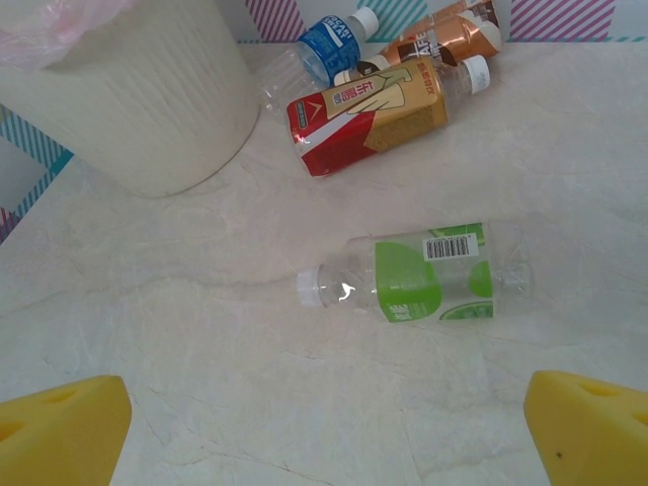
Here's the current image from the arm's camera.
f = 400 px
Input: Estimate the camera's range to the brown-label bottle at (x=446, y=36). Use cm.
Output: It's 36.8cm away.
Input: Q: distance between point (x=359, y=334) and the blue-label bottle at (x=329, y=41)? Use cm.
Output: My estimate is 30.7cm.
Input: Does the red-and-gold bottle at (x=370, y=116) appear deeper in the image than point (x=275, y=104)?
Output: No.
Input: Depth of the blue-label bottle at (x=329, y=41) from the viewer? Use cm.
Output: I'd estimate 42.0cm.
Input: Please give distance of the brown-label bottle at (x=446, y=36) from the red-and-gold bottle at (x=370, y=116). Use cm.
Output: That's roughly 11.3cm.
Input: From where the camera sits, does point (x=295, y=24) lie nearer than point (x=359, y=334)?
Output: No.
